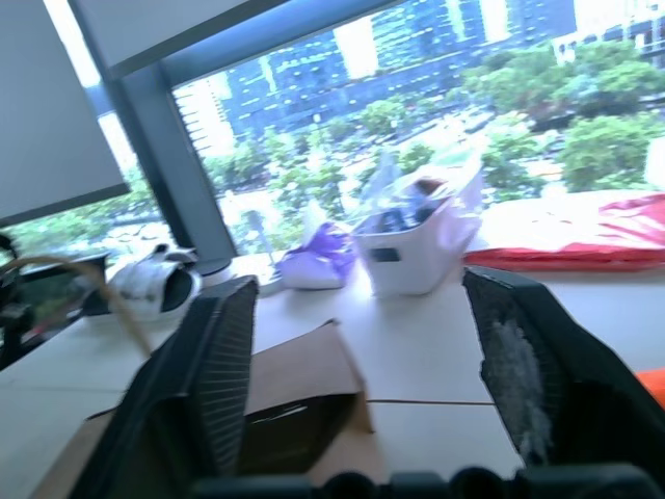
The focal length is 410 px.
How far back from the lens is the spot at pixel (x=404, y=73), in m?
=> 0.717 metres
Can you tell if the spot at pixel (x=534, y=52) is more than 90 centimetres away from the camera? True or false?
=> False
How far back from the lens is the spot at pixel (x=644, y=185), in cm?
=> 61.7 centimetres
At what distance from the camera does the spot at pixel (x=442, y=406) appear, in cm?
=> 33.6 centimetres
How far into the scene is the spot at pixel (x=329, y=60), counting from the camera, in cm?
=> 75.8 centimetres
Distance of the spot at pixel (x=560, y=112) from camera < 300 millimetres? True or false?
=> False
